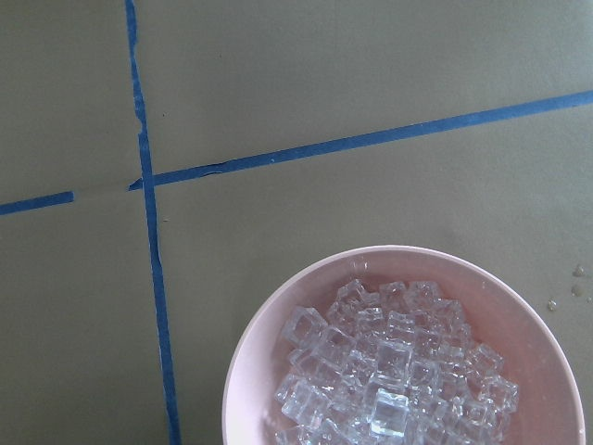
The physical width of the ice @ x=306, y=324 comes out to 25 mm.
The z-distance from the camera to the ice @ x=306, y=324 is 311 mm.
